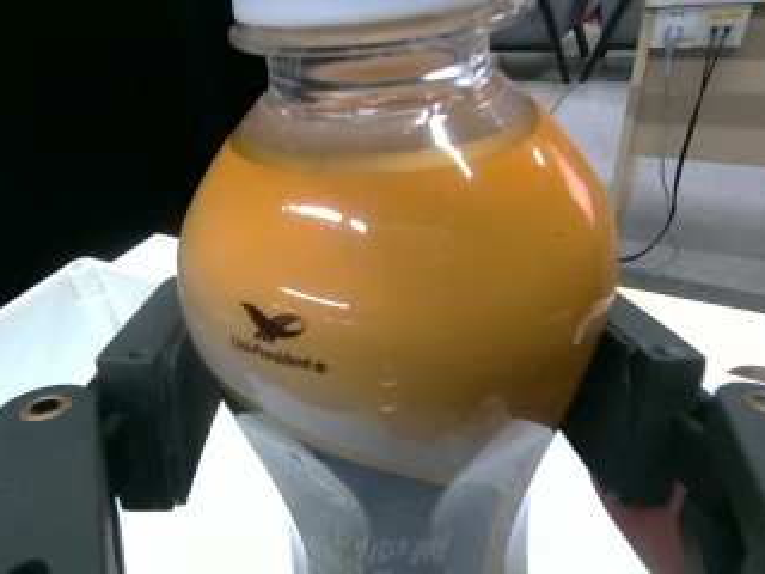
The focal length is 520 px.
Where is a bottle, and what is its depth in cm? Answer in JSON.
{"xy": [395, 257], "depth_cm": 6.0}
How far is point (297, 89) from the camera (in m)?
0.067
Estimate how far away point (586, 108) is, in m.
2.486
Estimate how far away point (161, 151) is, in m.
1.277
